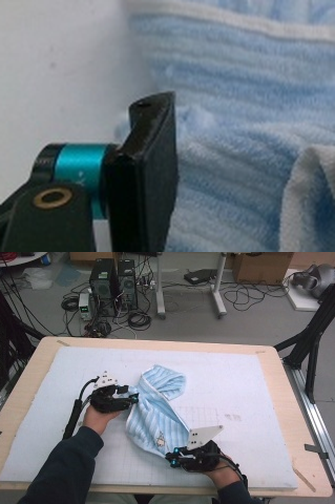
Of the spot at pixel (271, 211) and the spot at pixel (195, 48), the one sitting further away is the spot at pixel (195, 48).
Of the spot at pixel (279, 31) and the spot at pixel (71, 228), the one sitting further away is the spot at pixel (279, 31).
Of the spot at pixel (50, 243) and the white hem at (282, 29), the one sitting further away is the white hem at (282, 29).
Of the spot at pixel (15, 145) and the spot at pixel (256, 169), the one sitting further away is the spot at pixel (15, 145).
